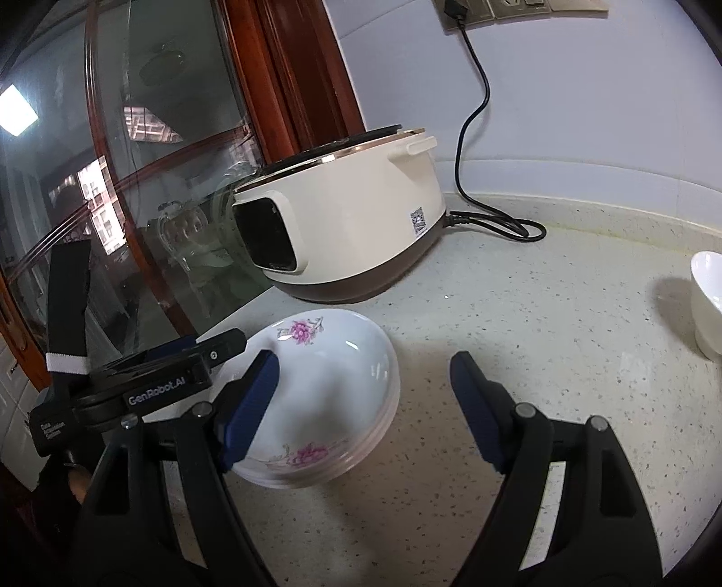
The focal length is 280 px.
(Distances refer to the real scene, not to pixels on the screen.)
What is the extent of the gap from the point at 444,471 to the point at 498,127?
0.416 meters

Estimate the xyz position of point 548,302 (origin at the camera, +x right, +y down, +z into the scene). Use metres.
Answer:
(0.174, 0.017, 0.220)

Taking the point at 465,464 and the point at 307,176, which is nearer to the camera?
the point at 465,464

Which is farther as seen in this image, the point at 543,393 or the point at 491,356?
the point at 491,356

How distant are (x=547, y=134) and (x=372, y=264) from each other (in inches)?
11.89

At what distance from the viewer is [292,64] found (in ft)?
1.453

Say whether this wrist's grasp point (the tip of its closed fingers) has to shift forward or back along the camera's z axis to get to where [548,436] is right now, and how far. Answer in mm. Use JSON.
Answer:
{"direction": "back", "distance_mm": 73}

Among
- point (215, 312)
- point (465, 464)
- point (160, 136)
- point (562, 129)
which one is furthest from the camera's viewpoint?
point (215, 312)

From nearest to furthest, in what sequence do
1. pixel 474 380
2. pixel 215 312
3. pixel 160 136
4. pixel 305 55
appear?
pixel 474 380 → pixel 160 136 → pixel 305 55 → pixel 215 312

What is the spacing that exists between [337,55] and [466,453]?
2.065 feet

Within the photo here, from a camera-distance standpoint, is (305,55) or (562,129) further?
(305,55)

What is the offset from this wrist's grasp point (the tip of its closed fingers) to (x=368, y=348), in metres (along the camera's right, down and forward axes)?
(0.002, 0.012, 0.080)

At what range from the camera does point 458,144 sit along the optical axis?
361 mm

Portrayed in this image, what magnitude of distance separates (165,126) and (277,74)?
9.95 inches

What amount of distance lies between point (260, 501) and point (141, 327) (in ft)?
1.606

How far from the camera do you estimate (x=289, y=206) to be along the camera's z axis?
244 millimetres

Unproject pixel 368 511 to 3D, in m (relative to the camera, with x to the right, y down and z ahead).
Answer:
(0.003, 0.131, 0.123)

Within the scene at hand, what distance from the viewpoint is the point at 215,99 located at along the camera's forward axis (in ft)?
1.389

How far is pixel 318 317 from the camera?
241mm

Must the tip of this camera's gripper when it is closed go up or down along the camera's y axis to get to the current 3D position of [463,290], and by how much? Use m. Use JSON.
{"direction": "up", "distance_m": 0.031}

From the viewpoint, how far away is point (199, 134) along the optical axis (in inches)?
16.66

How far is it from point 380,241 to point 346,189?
62 millimetres

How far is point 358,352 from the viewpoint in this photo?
0.216 meters

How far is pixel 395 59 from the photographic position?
361 millimetres

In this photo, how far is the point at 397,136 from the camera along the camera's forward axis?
266 millimetres

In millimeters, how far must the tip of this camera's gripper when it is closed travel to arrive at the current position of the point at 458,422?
86

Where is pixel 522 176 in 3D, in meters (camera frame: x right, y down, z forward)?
(0.233, -0.159, 0.339)
